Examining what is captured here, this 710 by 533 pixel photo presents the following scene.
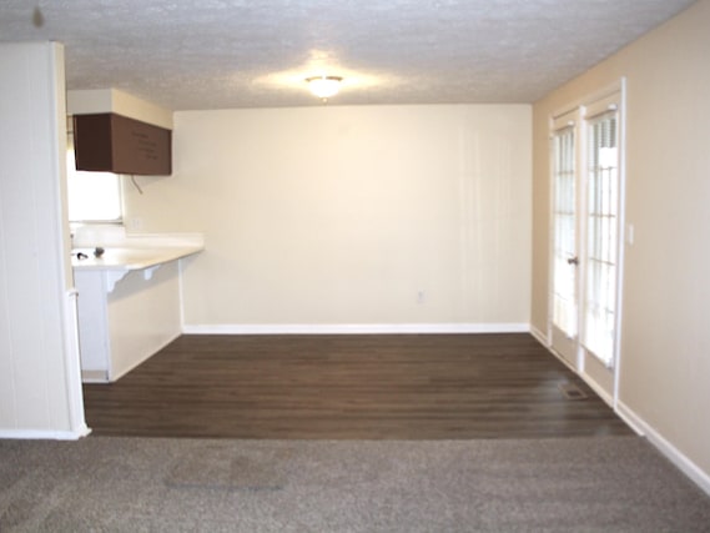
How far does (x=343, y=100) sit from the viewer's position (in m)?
5.96

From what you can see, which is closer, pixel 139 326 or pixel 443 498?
pixel 443 498

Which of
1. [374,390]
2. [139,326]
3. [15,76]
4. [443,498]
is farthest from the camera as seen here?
[139,326]

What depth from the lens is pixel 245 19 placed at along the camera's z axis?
126 inches

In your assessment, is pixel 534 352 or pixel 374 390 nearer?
pixel 374 390

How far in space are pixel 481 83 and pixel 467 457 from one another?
304 centimetres

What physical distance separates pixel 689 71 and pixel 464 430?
232 centimetres

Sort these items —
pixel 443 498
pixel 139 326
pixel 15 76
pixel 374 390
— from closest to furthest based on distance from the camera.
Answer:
1. pixel 443 498
2. pixel 15 76
3. pixel 374 390
4. pixel 139 326

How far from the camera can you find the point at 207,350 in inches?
234

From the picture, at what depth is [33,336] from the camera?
3.78 meters

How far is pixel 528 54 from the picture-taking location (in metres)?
4.07

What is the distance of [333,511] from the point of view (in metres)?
2.88

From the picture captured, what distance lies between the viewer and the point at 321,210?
6478mm

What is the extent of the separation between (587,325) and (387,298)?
2279mm

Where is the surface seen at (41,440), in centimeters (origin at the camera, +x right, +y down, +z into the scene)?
(-187, 104, 378)

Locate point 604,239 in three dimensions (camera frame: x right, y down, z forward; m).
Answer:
(1.73, -0.19, 4.37)

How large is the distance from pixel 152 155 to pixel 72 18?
9.38ft

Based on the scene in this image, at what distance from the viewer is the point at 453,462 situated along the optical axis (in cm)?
337

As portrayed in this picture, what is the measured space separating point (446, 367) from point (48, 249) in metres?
3.14

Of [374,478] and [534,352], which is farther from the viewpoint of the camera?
[534,352]

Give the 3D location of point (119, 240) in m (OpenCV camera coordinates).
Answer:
(-2.44, -0.27, 6.53)

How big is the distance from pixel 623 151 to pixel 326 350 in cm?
315

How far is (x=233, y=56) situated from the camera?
404 centimetres
